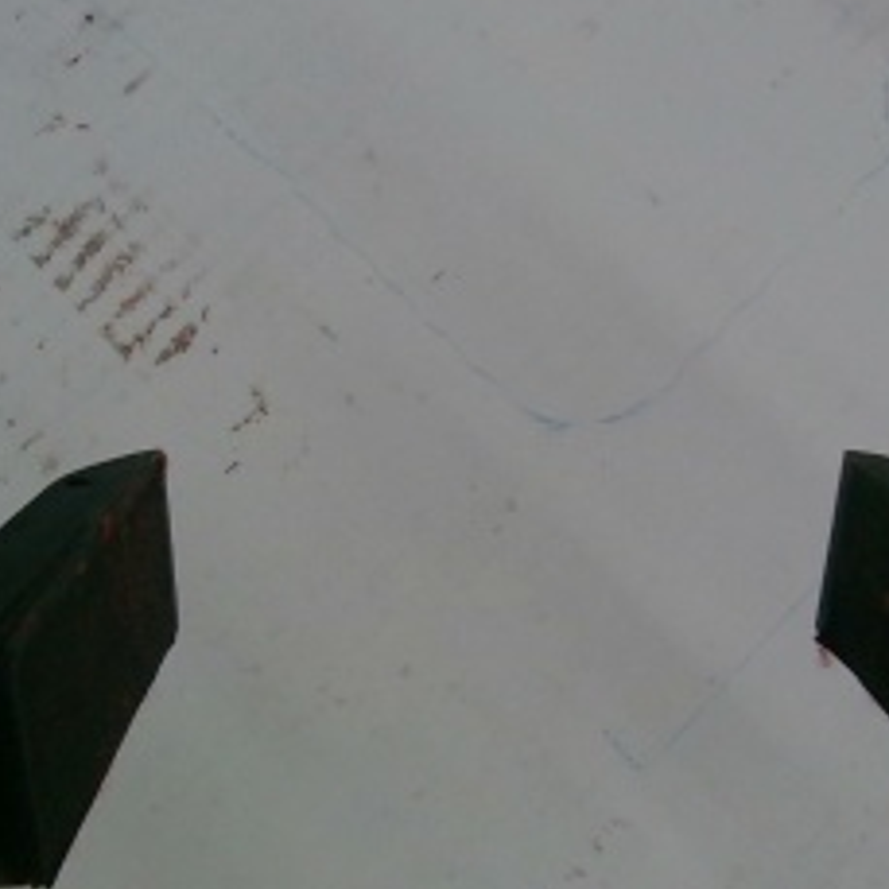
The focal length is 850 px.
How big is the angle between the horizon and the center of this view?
79°
